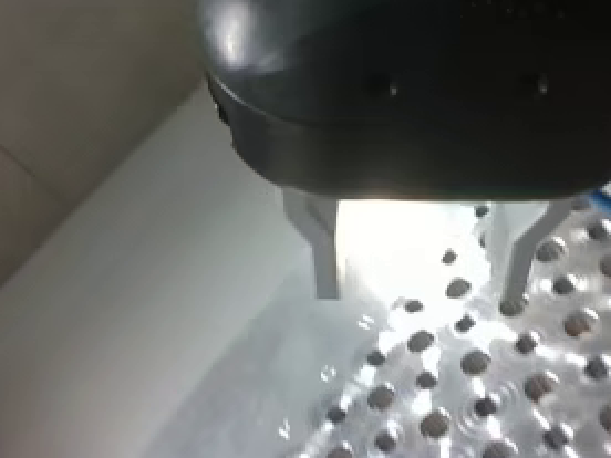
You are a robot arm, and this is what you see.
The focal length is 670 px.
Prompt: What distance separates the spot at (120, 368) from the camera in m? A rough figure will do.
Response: Somewhere near 1.6 m.

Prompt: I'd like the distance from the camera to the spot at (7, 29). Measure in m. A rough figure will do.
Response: Depth: 2.2 m.

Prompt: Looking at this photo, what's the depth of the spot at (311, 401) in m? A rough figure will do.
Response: It's roughly 0.2 m from the lens.

